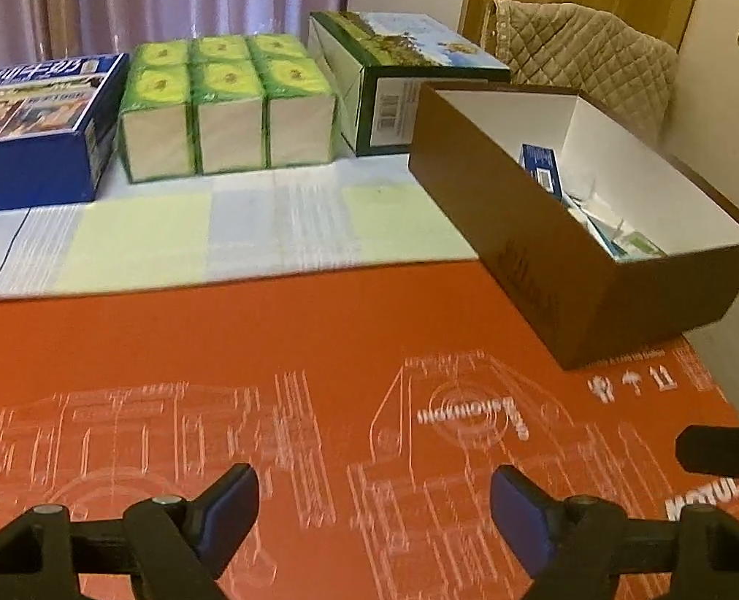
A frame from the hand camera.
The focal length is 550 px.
Q1. what is distance of the blue carton at (x=17, y=134) to the camera
Give it in cm. Leave out the unit.
A1. 47.6

Q2. what is distance of the red printed sheet at (x=258, y=346) to the camera
Give it in cm. Leave out the unit.
A2. 42.6

Q3. Which is the more faraway one, the brown box at (x=602, y=287) or the pale checked cloth at (x=185, y=236)?
A3. pale checked cloth

Q4. I want to know how far point (x=718, y=40) is from the camera. Give it in cm. Leave out the unit.
A4. 81.6

Q5. which is nearer, the green carton at (x=404, y=76) or point (x=23, y=141)
A5. point (x=23, y=141)

Q6. Depth comparison between point (x=653, y=306) and point (x=508, y=14): which is farther?
A6. point (x=508, y=14)

